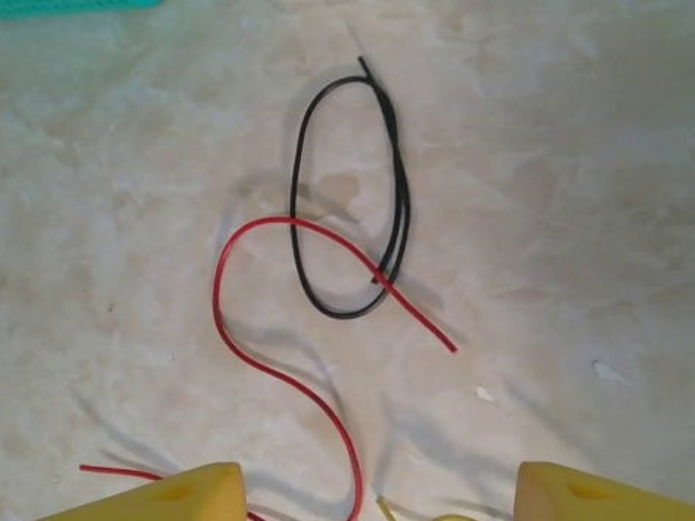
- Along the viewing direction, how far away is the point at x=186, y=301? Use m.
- 0.335 m
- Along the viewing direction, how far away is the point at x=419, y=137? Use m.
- 0.292 m
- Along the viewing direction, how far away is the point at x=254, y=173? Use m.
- 0.332 m
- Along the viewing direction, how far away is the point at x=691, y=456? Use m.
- 0.214 m
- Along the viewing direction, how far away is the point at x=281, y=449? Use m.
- 0.290 m
